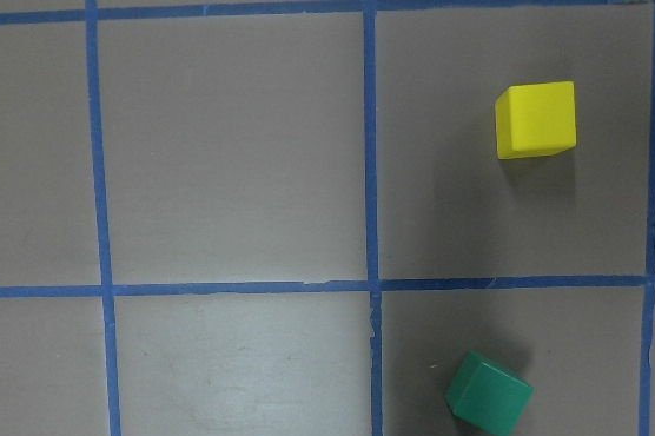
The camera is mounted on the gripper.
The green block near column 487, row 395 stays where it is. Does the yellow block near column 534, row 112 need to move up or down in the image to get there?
down
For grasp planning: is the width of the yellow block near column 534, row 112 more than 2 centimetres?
yep
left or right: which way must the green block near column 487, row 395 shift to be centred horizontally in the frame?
left
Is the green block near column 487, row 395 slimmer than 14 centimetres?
yep
